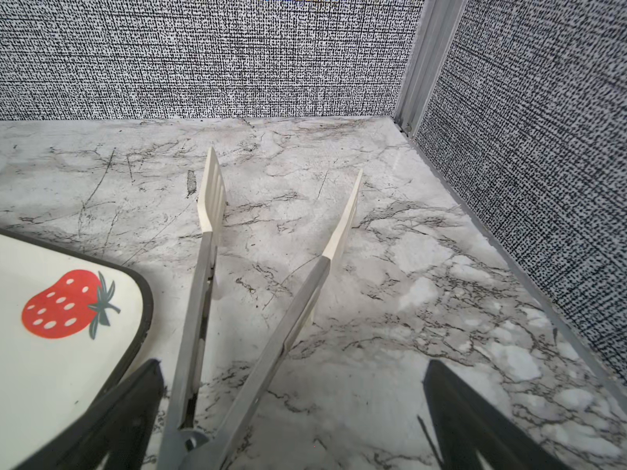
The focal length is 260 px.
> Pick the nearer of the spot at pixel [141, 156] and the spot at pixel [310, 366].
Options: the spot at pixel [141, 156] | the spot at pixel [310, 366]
the spot at pixel [310, 366]
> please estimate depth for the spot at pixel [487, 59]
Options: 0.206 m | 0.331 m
0.331 m
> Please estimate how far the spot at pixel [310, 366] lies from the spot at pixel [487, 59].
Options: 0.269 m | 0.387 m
0.387 m
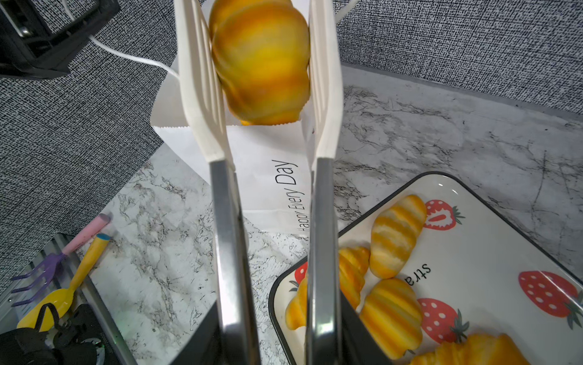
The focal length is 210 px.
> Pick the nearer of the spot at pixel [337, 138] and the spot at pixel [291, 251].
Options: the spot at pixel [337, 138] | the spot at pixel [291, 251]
the spot at pixel [337, 138]
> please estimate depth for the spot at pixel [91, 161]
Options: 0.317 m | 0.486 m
0.486 m
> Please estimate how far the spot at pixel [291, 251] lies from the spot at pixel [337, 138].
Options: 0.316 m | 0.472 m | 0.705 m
0.316 m
